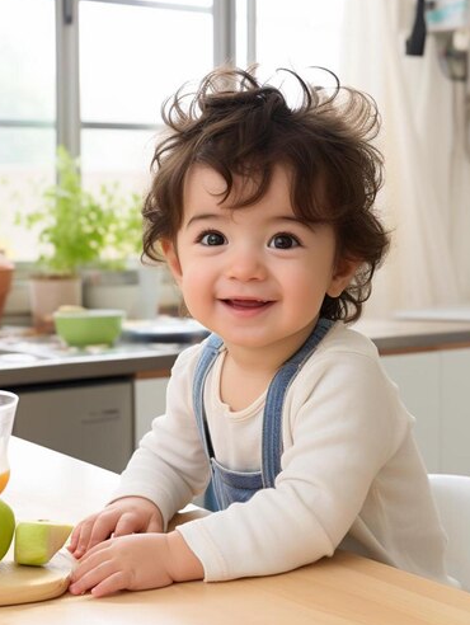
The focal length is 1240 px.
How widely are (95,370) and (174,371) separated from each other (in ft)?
3.33

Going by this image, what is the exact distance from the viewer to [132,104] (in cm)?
335

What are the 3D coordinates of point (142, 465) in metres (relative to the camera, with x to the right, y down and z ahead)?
(-0.09, 0.16, 1.25)

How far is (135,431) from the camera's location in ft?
7.79

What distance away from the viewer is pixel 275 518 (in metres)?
1.02

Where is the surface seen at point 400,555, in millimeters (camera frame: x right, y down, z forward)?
(162, 237, 1201)

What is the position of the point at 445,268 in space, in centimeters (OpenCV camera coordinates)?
(59, -12, 348)

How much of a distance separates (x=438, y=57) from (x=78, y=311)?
138 cm

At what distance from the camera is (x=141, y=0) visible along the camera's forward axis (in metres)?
3.32

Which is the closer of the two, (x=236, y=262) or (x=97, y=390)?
(x=236, y=262)

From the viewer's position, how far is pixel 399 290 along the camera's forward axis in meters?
3.43

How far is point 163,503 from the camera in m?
1.19

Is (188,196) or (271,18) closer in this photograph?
(188,196)

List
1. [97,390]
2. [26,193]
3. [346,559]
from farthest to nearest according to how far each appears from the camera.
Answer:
1. [26,193]
2. [97,390]
3. [346,559]

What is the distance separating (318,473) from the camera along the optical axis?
1.06 m

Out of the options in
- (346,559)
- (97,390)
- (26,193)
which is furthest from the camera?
(26,193)

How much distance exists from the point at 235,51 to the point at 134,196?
0.57 metres

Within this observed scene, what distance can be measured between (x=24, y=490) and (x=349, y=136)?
19.2 inches

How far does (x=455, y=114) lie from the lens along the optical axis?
3.60 metres

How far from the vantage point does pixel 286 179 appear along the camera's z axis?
111 centimetres

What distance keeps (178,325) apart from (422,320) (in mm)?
630

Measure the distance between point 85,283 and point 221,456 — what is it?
2004mm

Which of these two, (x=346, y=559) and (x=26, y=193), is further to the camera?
(x=26, y=193)
